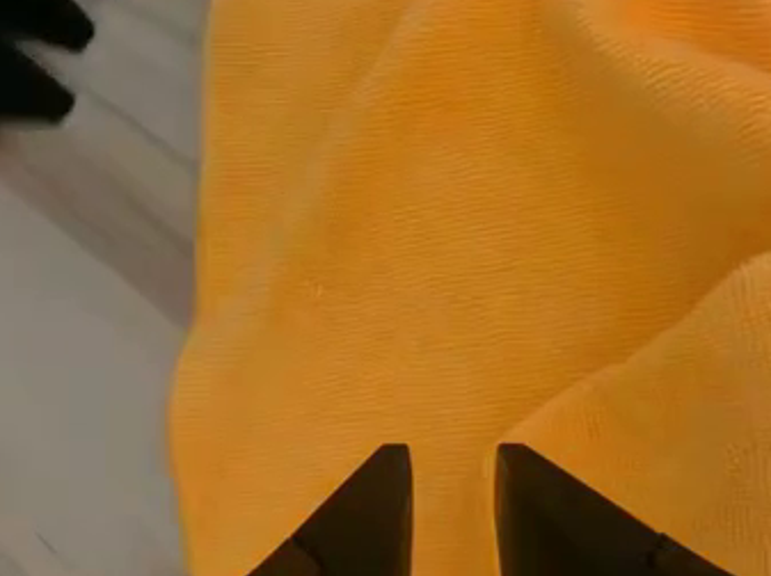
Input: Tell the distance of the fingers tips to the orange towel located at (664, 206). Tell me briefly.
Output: The fingertips are 13.3 cm from the orange towel.
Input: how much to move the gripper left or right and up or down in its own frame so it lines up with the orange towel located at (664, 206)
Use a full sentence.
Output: The gripper should go 6.7 cm to the right and 2.0 cm up.
